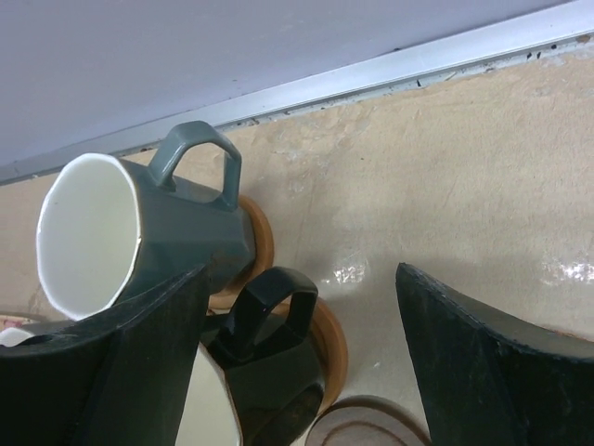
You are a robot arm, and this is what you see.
distance camera to the spot at 198,413 = 14 centimeters
range to the spot at 322,14 = 22 centimeters
the spot at 72,205 depth from viewpoint = 20 centimeters
depth at the spot at 32,52 = 26 centimeters
the spot at 301,380 depth estimate = 19 centimeters
